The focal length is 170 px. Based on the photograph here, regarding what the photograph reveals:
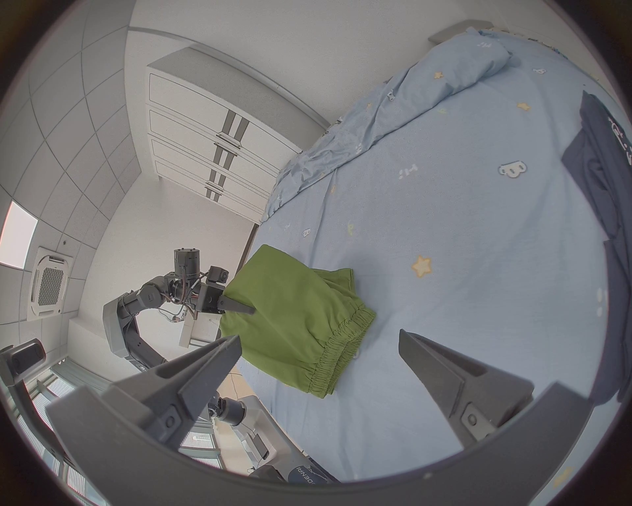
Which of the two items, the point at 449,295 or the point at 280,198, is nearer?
the point at 449,295

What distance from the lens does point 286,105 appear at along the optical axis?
1209 mm

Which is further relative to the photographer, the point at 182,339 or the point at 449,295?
the point at 182,339

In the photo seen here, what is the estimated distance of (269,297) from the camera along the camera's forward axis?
28.4 cm

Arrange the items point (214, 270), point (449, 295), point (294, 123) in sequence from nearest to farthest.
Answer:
point (449, 295)
point (214, 270)
point (294, 123)

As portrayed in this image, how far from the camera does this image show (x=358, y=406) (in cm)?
22.8

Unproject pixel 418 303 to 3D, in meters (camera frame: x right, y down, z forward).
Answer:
(0.163, 0.078, 0.239)

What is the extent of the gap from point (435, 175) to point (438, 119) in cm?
21.6

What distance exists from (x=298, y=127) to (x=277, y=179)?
50.2 centimetres

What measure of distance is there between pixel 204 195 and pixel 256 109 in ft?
4.969

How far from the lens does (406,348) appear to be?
0.079 m

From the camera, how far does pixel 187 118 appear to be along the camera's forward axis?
0.974 m

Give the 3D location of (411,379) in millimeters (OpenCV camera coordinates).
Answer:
(141, 182, 194)

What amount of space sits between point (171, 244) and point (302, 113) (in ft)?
9.895

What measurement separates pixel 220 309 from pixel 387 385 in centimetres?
32.1

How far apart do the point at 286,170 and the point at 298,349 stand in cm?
115.6

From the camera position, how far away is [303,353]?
0.877ft

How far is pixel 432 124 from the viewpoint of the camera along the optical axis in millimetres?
333

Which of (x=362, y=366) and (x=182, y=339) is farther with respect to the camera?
(x=182, y=339)

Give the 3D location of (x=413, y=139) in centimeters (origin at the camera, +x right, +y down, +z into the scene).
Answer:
(27.0, -31.3, 37.4)

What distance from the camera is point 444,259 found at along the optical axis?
230 millimetres

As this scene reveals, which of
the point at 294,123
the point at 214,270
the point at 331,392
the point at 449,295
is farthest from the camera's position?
the point at 294,123

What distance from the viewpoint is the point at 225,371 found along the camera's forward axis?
0.223ft
